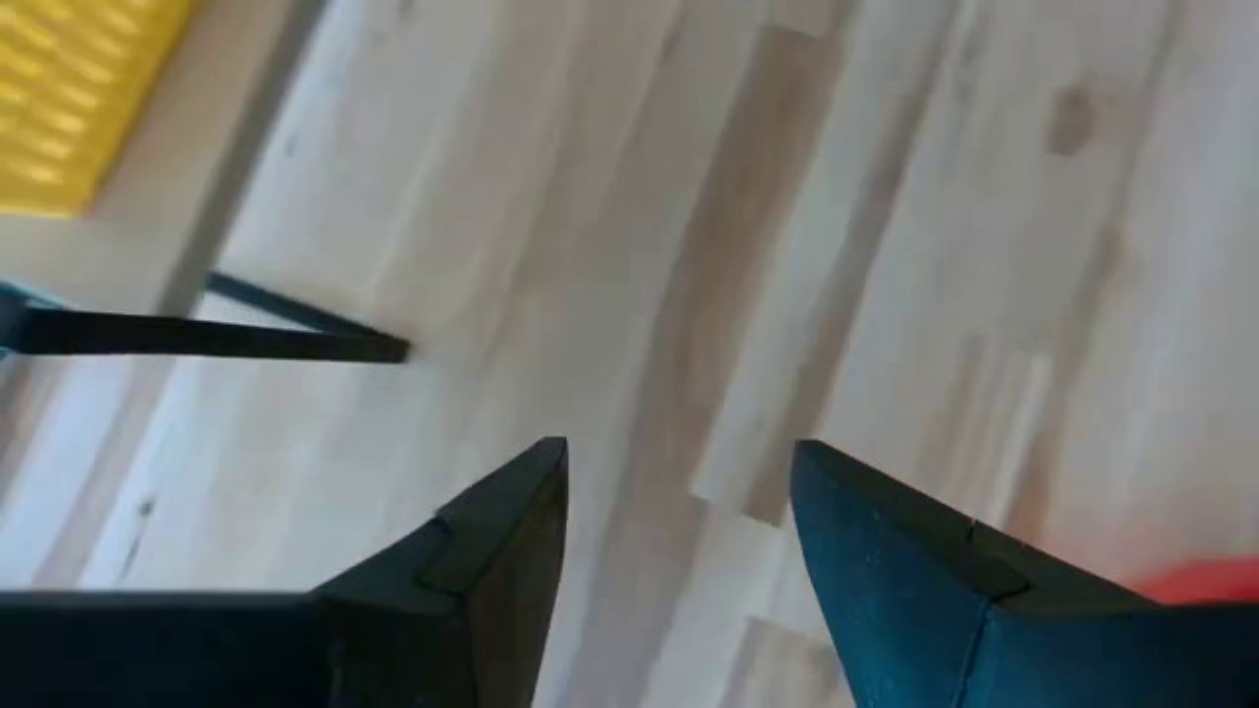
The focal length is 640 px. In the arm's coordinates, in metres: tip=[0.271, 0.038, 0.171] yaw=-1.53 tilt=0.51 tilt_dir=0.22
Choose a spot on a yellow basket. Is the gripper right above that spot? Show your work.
Yellow basket: pixel (85, 48)
Going straight down, the gripper lands at: (700, 462)
Gap right in the picture ≈ -0.150 m
Gap up in the picture ≈ 0.104 m
Picture right, in the arm's axes = (cos(yaw), sin(yaw)) = (cos(-1.53), sin(-1.53)) = (0.041, -0.999)
Picture up, in the arm's axes = (-sin(yaw), cos(yaw)) = (0.999, 0.041)
Move = gap right * picture right + gap up * picture up = -0.150 * (0.041, -0.999) + 0.104 * (0.999, 0.041) = (0.098, 0.154) m
Goal = tip + move = (0.271, 0.038) + (0.098, 0.154) = (0.369, 0.192) m
Length of the move = sqrt(0.098^2 + 0.154^2) = 0.183 m
Lined up (within 0.02 m)? 0.183 >= 0.02, so no
